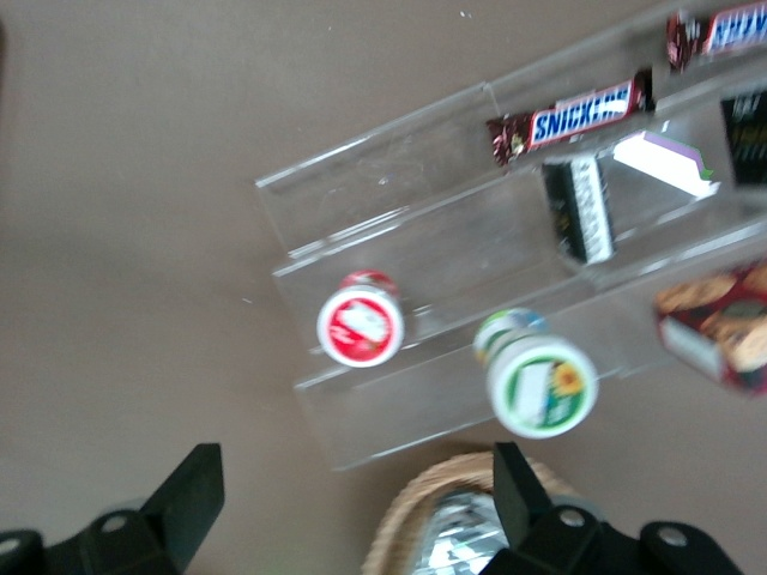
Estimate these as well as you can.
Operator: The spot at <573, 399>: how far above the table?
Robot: about 9.4 inches
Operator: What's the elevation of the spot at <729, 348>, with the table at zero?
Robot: about 9.0 inches
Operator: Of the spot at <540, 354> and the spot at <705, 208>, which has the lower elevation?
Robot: the spot at <705, 208>
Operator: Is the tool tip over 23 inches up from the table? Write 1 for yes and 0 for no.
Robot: 0
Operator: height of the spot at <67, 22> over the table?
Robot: about 0.0 inches
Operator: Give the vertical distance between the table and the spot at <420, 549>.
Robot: about 2.8 inches
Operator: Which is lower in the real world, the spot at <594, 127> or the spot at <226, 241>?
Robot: the spot at <226, 241>
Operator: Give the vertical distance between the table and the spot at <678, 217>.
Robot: about 0.7 inches
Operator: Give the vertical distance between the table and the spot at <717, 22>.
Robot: about 2.1 inches
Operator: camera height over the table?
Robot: about 18.5 inches
